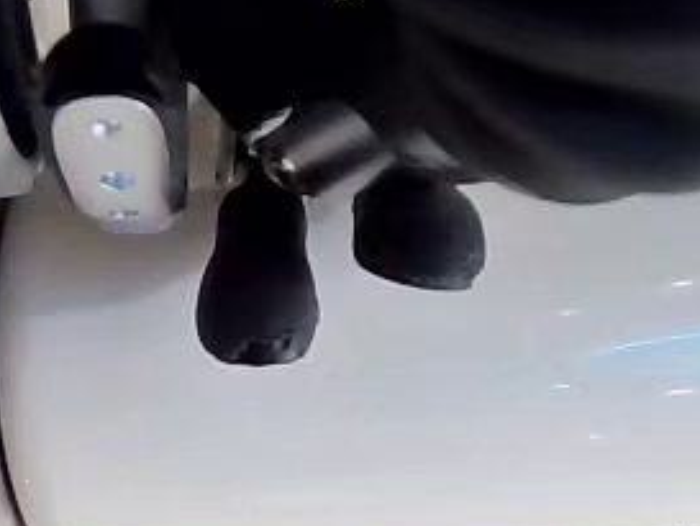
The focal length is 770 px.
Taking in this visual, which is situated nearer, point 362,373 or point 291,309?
point 291,309

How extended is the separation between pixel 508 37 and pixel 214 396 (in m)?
0.090

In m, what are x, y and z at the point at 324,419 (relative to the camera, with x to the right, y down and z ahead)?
(-0.004, 0.027, 0.133)

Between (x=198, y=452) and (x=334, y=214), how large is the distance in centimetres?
4.7

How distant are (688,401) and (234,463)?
0.077 metres

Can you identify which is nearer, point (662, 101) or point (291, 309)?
point (662, 101)

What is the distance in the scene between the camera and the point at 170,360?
13.0cm

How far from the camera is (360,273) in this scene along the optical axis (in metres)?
0.130

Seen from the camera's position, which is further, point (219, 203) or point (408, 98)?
point (219, 203)

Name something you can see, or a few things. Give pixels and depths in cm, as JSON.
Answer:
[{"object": "white cylindrical container", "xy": [478, 416], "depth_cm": 13.5}]

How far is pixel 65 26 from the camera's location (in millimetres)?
173

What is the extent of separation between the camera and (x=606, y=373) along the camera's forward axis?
13.7 centimetres

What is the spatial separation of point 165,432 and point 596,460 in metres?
0.074

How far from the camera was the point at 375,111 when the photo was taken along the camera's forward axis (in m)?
0.081

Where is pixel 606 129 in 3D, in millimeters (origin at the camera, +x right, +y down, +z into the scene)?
(19, -10, 62)

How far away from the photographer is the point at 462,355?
0.438ft

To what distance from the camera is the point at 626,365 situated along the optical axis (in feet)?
0.449

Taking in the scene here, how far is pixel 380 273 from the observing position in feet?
0.349
